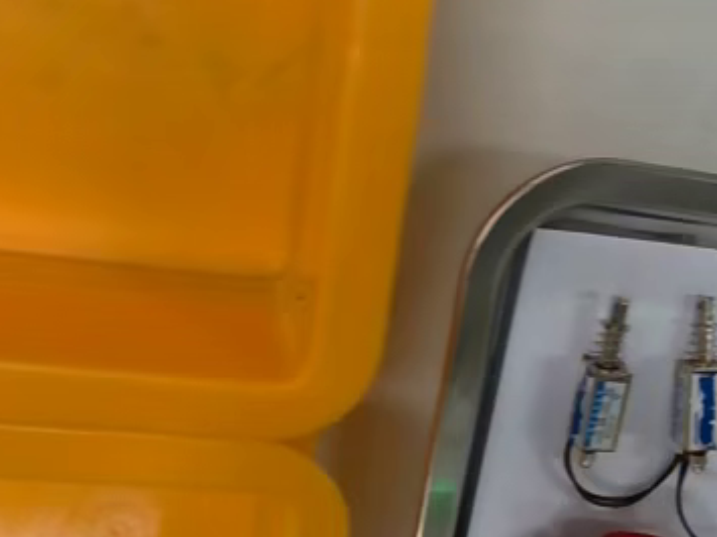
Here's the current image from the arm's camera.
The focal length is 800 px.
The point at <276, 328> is four centimetres above the table.
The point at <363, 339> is seven centimetres above the table.
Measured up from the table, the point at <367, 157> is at seven centimetres.
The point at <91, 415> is seven centimetres above the table.
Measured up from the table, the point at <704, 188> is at three centimetres.
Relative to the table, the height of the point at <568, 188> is three centimetres.
